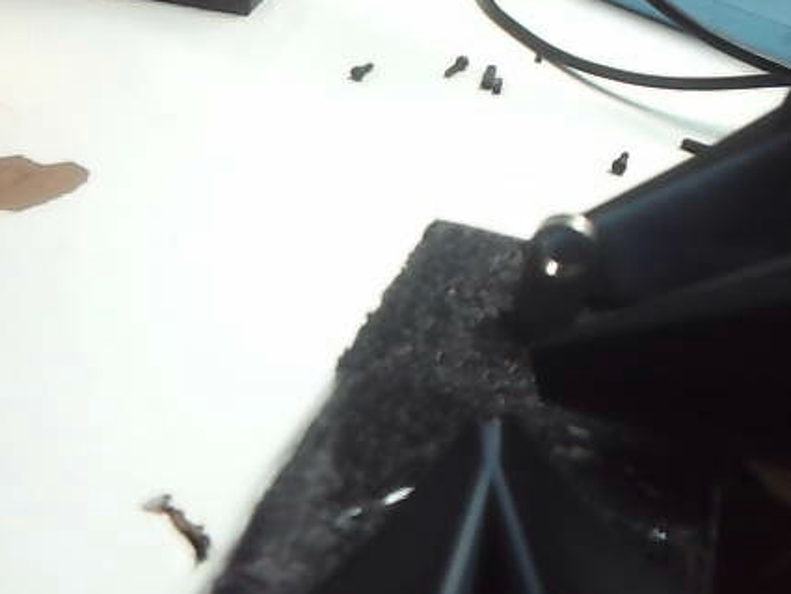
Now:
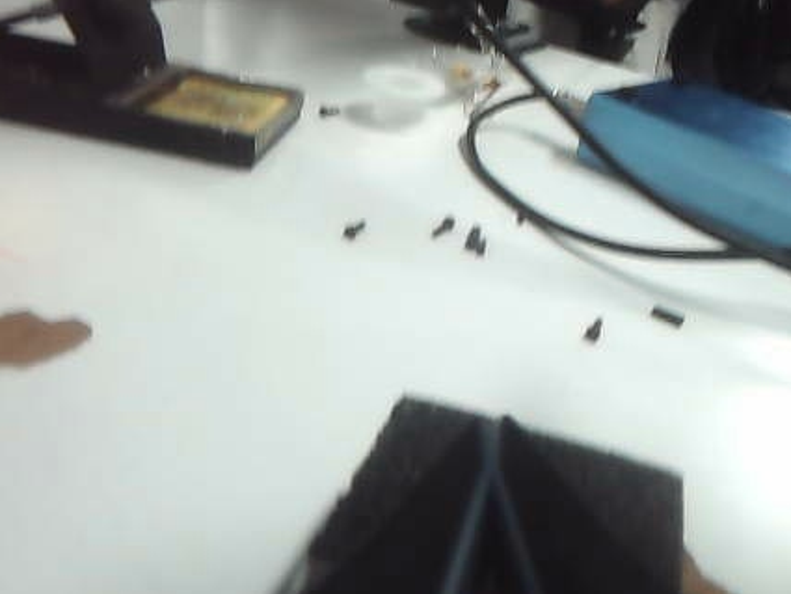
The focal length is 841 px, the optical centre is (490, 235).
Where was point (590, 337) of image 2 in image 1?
[617, 170]
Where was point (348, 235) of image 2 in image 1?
[355, 77]
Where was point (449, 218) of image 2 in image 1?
[463, 58]
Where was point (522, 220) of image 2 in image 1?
[540, 58]
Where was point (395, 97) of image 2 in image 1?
out of view
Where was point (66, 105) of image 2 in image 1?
out of view
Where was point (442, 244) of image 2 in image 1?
[455, 84]
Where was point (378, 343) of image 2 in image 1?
[391, 181]
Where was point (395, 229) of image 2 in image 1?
[405, 70]
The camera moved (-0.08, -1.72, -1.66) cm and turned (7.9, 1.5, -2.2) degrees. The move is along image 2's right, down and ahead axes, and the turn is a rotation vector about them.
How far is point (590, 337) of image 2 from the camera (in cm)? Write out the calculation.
Match in image 1: (617, 170)
Lens distortion: small
Without the rotation = (617, 170) rotated by (-7.9, -1.5, 2.2) degrees = (595, 291)
Disparity in y = 291 - 337 = -46 px
Pixels from centre = 291 - 235 = 56 px
Depth = (focal length * move down - pixels from centre * move ahead) / disparity = (841 * (-1.72) - 56 * (-1.66)) / (-46) = (-1446.52 - (-92.96)) / (-46) = -1353.56 / (-46) = 29.4 cm
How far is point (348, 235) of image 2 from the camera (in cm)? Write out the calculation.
Match in image 1: (355, 77)
Lens distortion: small
Without the rotation = (355, 77) rotated by (-7.9, -1.5, 2.2) degrees = (339, 189)
Disparity in y = 189 - 235 = -46 px
Pixels from centre = 189 - 235 = -46 px
Depth = (focal length * move down - pixels from centre * move ahead) / disparity = (841 * (-1.72) - (-46) * (-1.66)) / (-46) = (-1446.52 - 76.36) / (-46) = -1522.88 / (-46) = 33.1 cm
